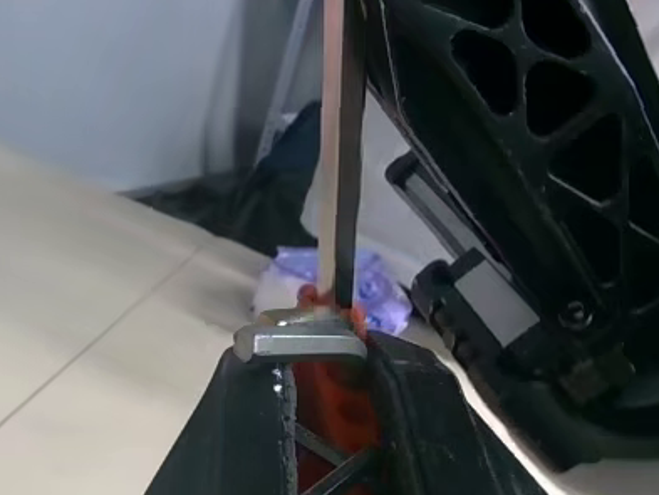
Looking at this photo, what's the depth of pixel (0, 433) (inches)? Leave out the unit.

12.8

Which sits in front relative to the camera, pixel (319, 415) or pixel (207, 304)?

pixel (319, 415)

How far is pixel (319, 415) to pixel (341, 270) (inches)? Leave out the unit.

0.8

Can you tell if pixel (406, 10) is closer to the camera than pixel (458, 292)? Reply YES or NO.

YES.

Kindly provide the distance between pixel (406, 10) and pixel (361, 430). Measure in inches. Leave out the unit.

2.0

